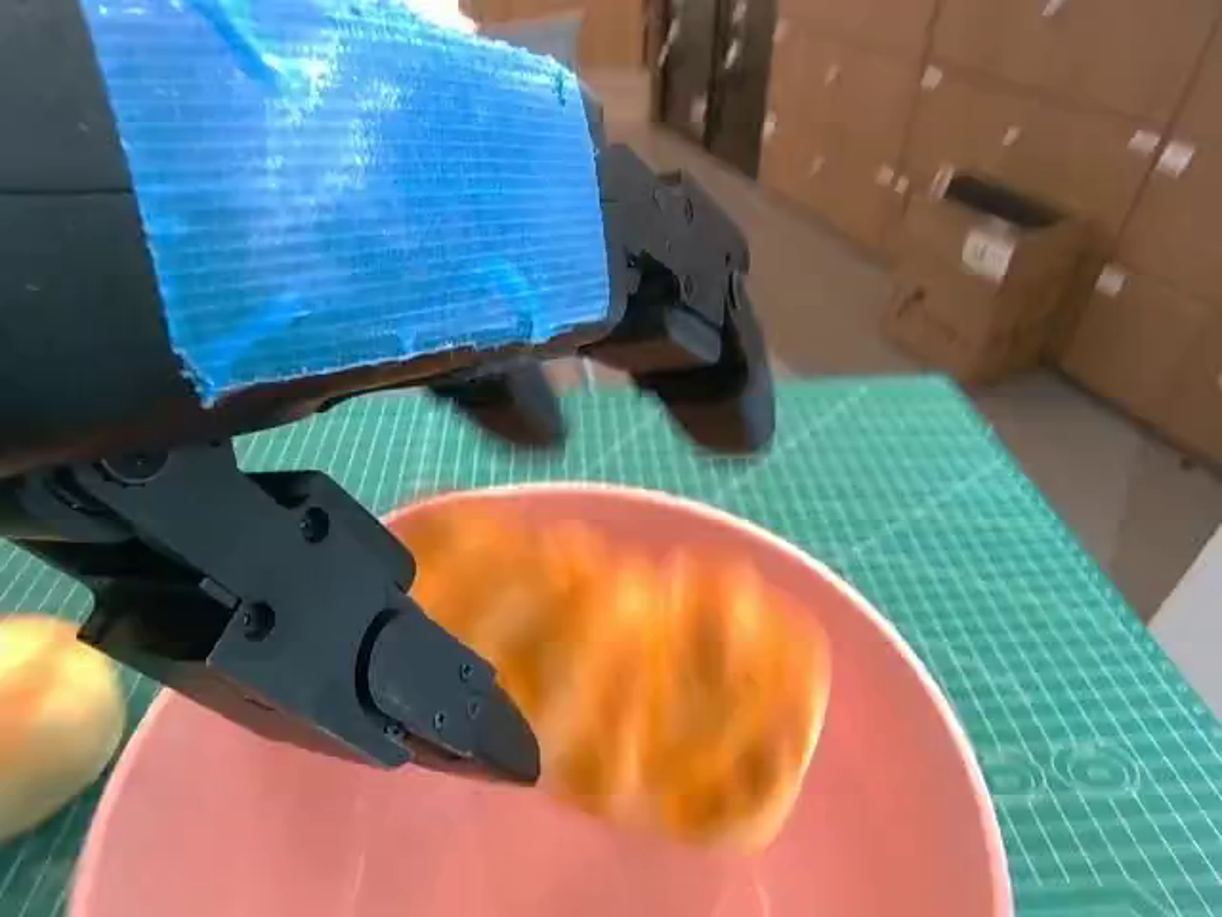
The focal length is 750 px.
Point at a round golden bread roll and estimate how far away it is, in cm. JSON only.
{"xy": [62, 698], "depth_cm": 24.8}
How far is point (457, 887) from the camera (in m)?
0.229
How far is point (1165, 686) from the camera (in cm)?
30.4
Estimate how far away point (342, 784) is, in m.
0.226
